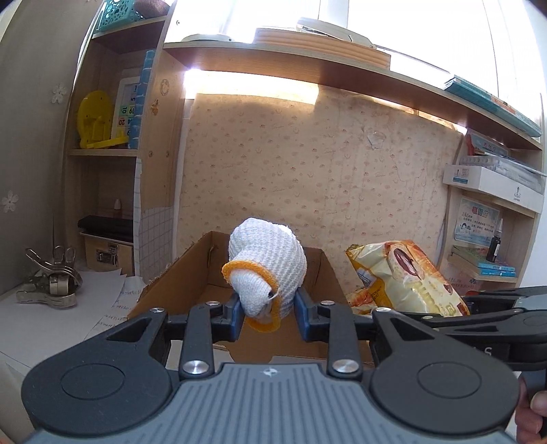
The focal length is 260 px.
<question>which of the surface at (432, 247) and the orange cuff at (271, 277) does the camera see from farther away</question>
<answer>It's the surface at (432, 247).</answer>
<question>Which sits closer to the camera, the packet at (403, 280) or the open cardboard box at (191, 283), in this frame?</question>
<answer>The packet is the nearer one.</answer>
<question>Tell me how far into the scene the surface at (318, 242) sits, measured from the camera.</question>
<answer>About 49.9 centimeters.</answer>
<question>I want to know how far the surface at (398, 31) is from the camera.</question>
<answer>Depth: 37.5 centimeters.</answer>
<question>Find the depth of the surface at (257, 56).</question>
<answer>I'd say 33.0 centimeters.</answer>
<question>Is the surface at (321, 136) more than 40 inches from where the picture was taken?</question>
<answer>no</answer>
